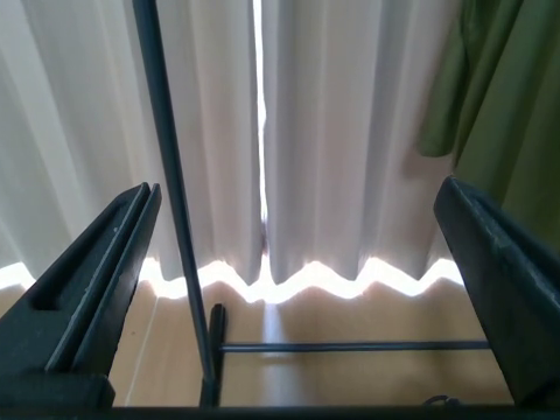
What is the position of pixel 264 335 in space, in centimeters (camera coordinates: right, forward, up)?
(-3.8, 87.1, -28.8)

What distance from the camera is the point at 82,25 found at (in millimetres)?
629

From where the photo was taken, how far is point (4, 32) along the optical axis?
636mm

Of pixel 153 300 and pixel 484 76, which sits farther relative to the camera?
pixel 153 300

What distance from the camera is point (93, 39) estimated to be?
642 millimetres

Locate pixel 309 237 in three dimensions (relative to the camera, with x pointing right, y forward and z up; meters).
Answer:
(0.069, 0.910, -0.064)

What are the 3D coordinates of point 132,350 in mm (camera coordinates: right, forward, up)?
(-333, 838, -316)

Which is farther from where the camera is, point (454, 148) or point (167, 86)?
point (454, 148)

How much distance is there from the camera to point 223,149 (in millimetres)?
780

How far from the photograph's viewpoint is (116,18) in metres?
0.63

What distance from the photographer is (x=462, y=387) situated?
78.3cm

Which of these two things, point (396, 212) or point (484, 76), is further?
point (396, 212)

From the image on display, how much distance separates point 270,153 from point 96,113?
1.150ft

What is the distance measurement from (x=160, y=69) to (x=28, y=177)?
0.54 meters

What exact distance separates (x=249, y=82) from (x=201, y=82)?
0.09 metres

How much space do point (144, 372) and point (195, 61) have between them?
64.3 centimetres

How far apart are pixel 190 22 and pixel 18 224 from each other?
0.67 m

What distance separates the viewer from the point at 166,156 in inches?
21.50

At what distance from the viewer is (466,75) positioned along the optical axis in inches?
26.16

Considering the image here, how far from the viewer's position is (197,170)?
79.6 centimetres

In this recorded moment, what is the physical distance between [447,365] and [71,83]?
3.127 feet
